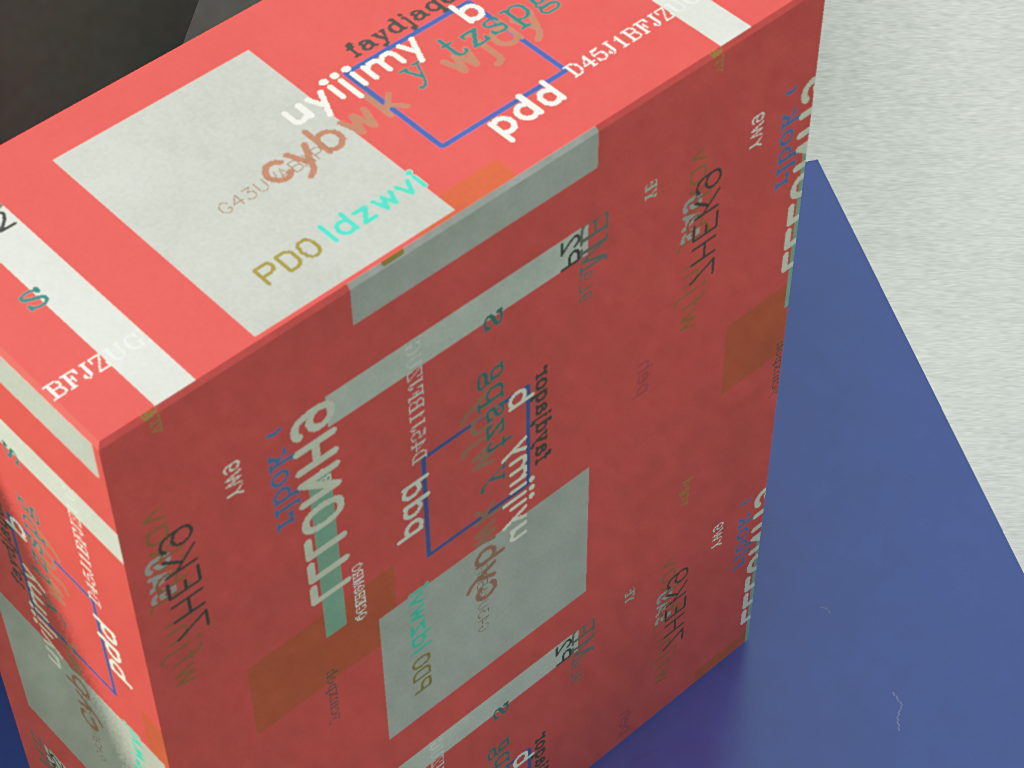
depth check: point (117, 744) vs point (760, 409), which is farther
Return JSON.
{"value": "point (760, 409)"}
How long would a straight line from point (309, 535) to point (117, 744) be (inches)? Return JSON.
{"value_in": 2.5}
the depth at point (309, 535) (inches)? Return JSON.
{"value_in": 15.1}
Range to point (506, 678) (inches)? Return JSON.
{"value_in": 18.4}
camera to point (702, 29) distance pls
Measure in inches. Return JSON.
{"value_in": 15.3}
Checking: how far is point (559, 396) from my camera right now (inches)? Return JSON.
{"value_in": 16.3}
What's the depth to point (169, 205) (inches)? Return JSON.
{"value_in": 14.3}
